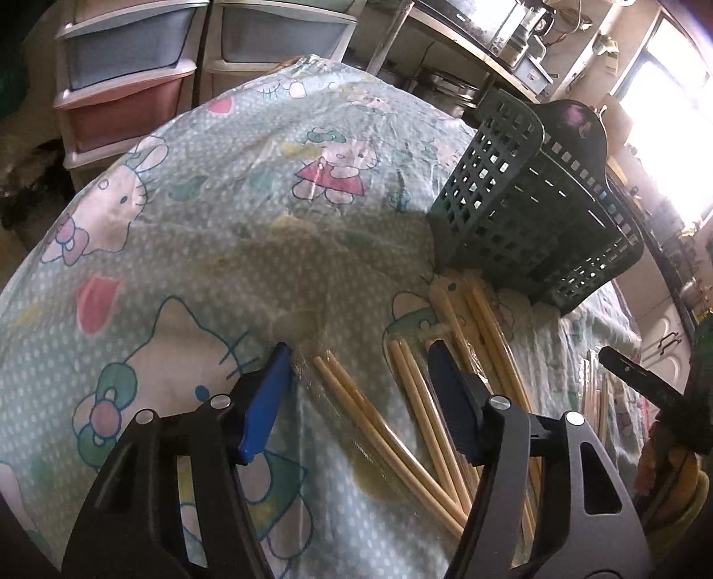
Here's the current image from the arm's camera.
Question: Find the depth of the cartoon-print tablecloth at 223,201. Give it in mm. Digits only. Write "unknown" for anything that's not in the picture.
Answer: 147

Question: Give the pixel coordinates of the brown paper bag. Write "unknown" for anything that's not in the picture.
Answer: unknown

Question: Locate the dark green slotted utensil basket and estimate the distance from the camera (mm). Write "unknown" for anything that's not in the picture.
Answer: 526,201, 132 mm

